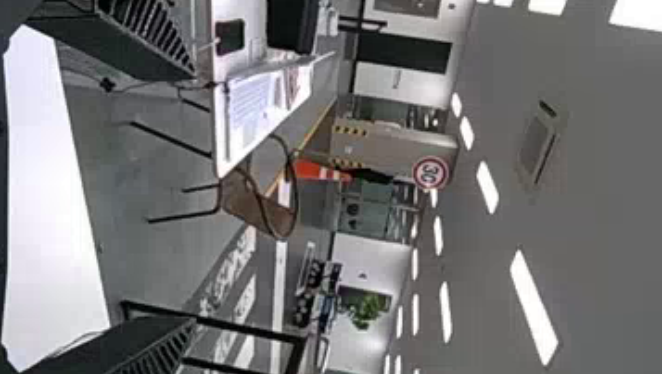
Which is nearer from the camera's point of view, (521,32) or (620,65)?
(620,65)

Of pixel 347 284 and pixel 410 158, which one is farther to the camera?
pixel 347 284

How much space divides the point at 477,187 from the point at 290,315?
12.854ft

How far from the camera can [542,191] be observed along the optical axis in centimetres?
377.2

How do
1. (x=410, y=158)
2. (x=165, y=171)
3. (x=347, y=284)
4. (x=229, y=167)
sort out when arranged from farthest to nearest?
1. (x=347, y=284)
2. (x=410, y=158)
3. (x=165, y=171)
4. (x=229, y=167)

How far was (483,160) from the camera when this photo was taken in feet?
19.902

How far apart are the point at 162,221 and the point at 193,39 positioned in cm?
94.4

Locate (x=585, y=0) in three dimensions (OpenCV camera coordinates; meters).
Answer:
(2.334, -1.716, 3.620)

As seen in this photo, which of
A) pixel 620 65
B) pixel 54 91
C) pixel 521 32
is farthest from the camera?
pixel 521 32

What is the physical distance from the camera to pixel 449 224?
7.559 metres

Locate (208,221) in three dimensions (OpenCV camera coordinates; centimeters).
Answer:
(-88.4, 25.1, 293.5)

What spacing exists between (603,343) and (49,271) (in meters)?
2.966

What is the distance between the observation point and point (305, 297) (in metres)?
8.239

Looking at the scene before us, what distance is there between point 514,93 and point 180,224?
14.671 ft

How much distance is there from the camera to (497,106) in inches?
228.23

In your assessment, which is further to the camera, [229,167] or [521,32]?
[521,32]

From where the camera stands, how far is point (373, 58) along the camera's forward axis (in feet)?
31.831

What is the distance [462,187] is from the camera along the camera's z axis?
7094 mm

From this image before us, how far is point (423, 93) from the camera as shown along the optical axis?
9.889 metres

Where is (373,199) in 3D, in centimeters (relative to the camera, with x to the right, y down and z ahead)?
(121.5, 34.7, 1135.5)

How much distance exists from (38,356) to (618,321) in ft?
9.412

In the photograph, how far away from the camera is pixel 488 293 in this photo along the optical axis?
4.698 metres

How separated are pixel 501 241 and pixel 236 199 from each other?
356.5cm
